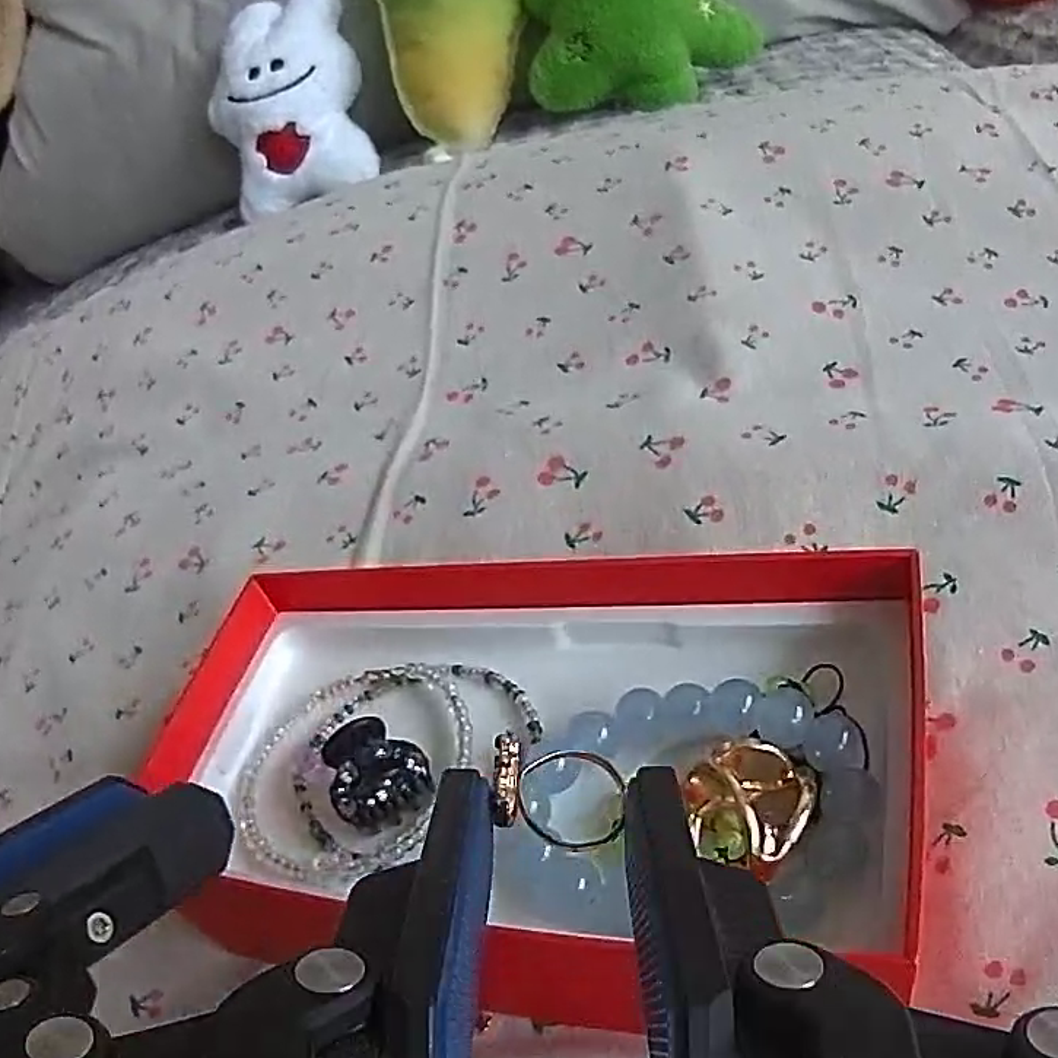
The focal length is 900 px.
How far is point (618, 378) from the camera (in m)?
0.35
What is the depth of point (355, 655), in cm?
24.2
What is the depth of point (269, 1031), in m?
0.06
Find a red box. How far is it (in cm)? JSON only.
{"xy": [536, 975], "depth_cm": 16.3}
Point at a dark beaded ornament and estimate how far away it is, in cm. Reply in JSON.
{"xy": [383, 778], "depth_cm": 19.6}
